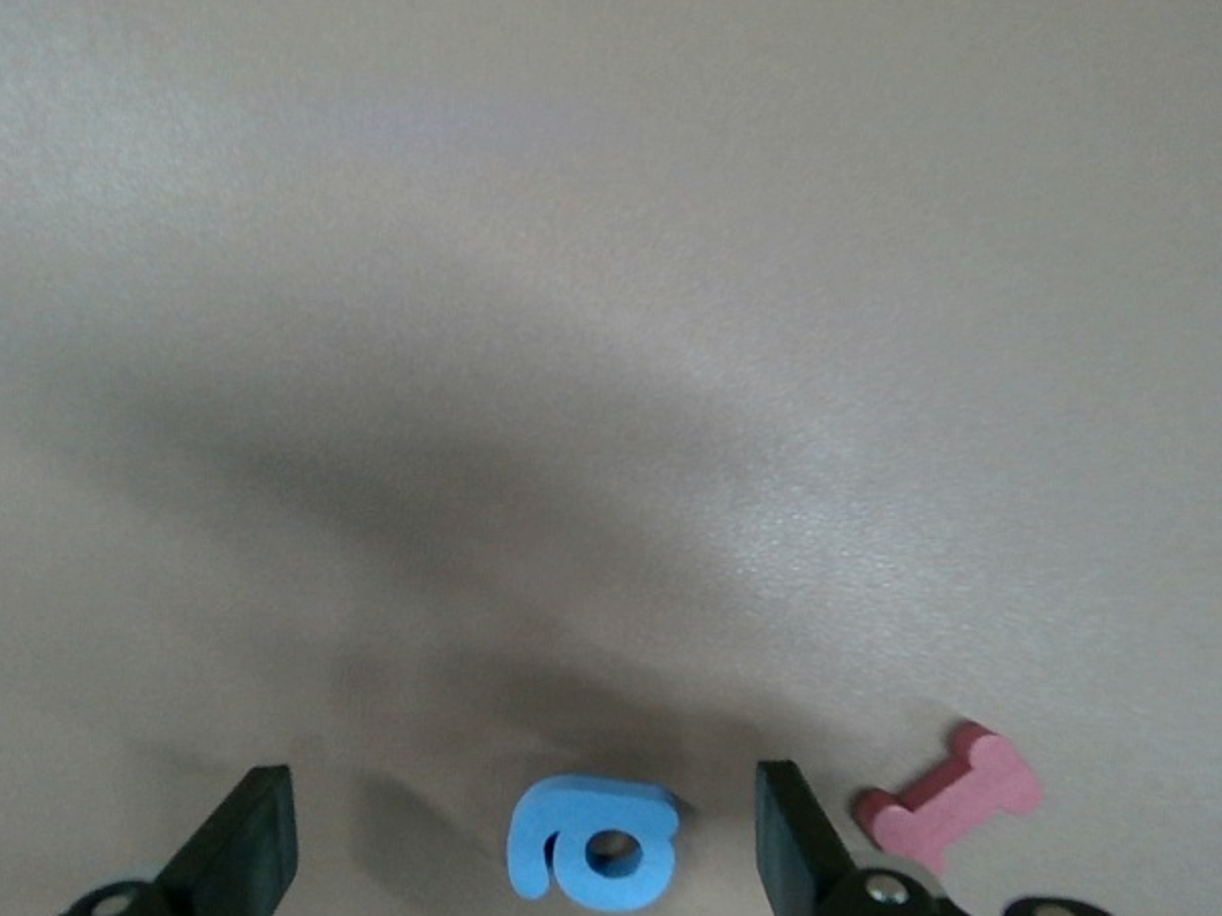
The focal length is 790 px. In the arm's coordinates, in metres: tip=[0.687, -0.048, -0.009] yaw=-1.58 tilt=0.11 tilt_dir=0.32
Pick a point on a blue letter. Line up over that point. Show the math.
Blue letter: pixel (594, 844)
Spot straight below the gripper: (526, 775)
Offset right in the image ≈ 0.014 m
Offset up in the image ≈ -0.013 m
Image right, in the arm's axes = (cos(yaw), sin(yaw)) = (cos(-1.58), sin(-1.58)) = (-0.009, -1.000)
Image up, in the arm's axes = (-sin(yaw), cos(yaw)) = (1.000, -0.009)
Move = offset right * image right + offset up * image up = 0.014 * (-0.009, -1.000) + (-0.013) * (1.000, -0.009) = (-0.013, -0.014) m
Goal = tip + move = (0.687, -0.048) + (-0.013, -0.014) = (0.674, -0.062) m
Distance to move = sqrt((-0.013)^2 + (-0.014)^2) = 0.019 m
Already lined up (within 0.02 m)? 0.019 < 0.02, so yes
